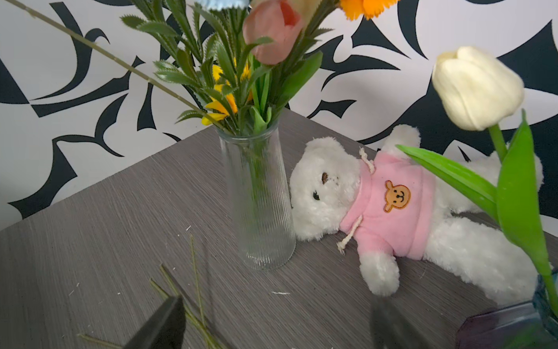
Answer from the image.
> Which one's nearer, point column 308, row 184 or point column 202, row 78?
point column 202, row 78
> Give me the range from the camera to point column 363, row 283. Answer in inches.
13.5 in
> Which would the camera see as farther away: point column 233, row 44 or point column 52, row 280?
point column 52, row 280
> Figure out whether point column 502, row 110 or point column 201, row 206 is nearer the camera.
point column 502, row 110
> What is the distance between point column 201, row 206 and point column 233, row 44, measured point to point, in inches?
13.4 in
